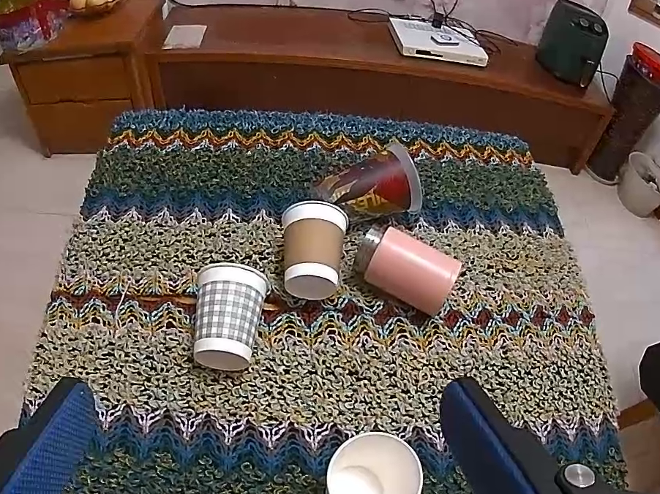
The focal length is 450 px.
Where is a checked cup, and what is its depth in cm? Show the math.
Pixel: (225, 314)
Opposite edges: (211, 369), (238, 264)
Span in the image = sqrt((238 - 211)^2 + (369 - 264)^2) = 108 px
True span ≈ 10.1 cm
Depth = focal length * true span / span in the image = 450 * 10.1 / 108 = 42.1 cm
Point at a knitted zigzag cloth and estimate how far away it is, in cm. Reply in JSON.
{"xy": [320, 397], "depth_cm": 41.3}
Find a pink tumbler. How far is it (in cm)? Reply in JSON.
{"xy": [407, 270], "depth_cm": 43.2}
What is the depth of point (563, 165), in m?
1.569
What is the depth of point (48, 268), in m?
1.271
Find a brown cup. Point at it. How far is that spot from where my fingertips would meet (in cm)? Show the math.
Where the fingertips would meet: pixel (263, 375), depth ≈ 13.1 cm
Brown cup: pixel (312, 248), depth ≈ 43.6 cm
Forward = object depth - fingertip depth = 43.6 - 13.1 = 30.5 cm
Right of the fingertips ≈ 4.8 cm
Down from the fingertips ≈ -4.4 cm
Distance = sqrt(forward^2 + right^2 + down^2) = sqrt(30.5^2 + 4.8^2 + (-4.4)^2) = 31.2 cm
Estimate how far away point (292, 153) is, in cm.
60.4
